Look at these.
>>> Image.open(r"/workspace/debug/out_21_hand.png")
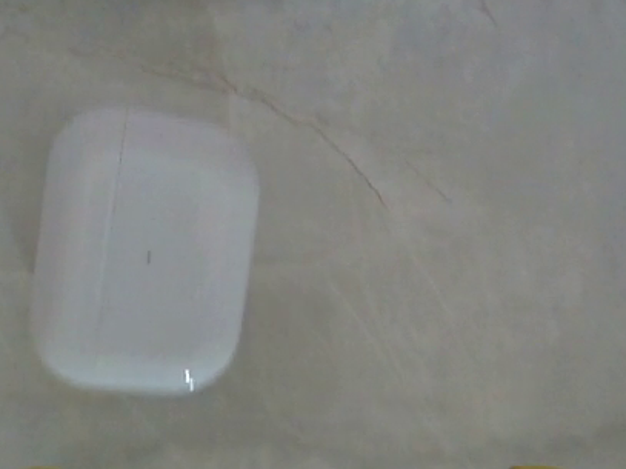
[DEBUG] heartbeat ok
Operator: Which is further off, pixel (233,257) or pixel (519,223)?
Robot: pixel (519,223)
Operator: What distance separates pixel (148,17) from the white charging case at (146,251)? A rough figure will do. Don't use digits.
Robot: six centimetres
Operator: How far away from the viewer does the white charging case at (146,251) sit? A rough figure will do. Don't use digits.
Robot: twelve centimetres
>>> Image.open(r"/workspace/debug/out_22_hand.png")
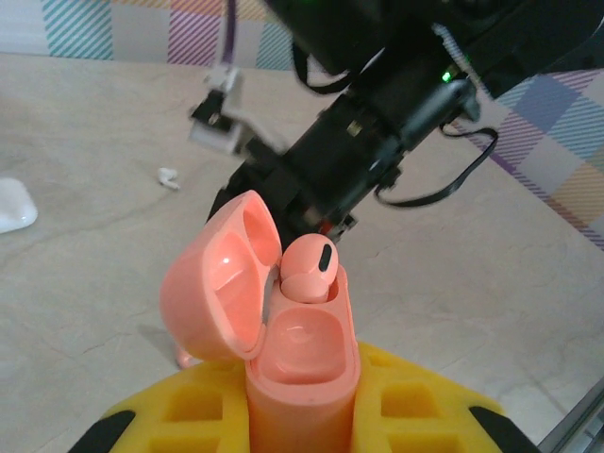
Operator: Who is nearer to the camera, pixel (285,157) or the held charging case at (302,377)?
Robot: the held charging case at (302,377)
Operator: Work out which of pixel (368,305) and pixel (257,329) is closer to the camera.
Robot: pixel (257,329)
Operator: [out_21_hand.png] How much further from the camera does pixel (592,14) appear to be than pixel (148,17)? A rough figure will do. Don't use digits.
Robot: three centimetres
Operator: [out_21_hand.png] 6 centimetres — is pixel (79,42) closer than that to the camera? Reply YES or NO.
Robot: NO
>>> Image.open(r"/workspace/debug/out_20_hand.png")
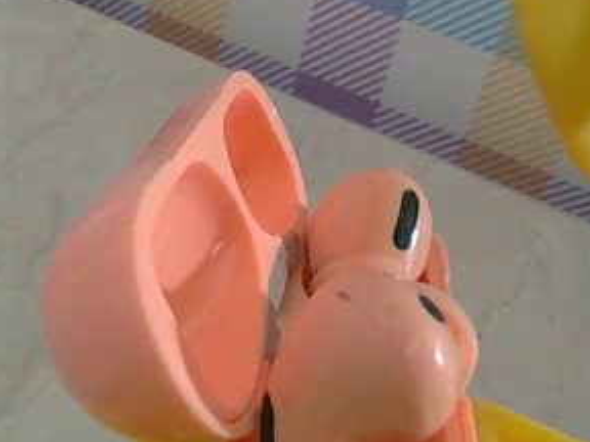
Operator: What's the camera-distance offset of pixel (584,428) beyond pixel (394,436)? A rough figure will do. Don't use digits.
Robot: forty-one centimetres
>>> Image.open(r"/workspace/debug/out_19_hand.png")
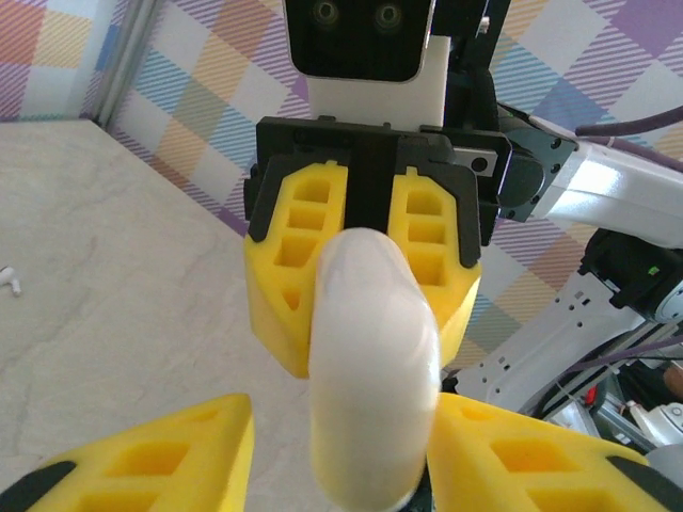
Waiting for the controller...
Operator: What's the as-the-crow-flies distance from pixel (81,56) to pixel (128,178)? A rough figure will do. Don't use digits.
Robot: twenty-three centimetres
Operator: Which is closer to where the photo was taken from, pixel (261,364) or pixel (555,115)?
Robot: pixel (261,364)
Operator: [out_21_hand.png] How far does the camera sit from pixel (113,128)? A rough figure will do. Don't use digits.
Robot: twelve centimetres
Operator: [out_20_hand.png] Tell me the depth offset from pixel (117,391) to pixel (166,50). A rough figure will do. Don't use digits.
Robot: sixty-eight centimetres
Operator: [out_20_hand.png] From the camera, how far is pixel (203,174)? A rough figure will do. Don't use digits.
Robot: eight centimetres
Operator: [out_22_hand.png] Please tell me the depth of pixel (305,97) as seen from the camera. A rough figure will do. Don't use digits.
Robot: sixty-nine centimetres
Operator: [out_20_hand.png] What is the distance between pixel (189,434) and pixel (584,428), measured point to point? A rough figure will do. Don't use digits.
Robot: forty-six centimetres
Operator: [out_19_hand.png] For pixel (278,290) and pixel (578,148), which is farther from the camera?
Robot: pixel (578,148)
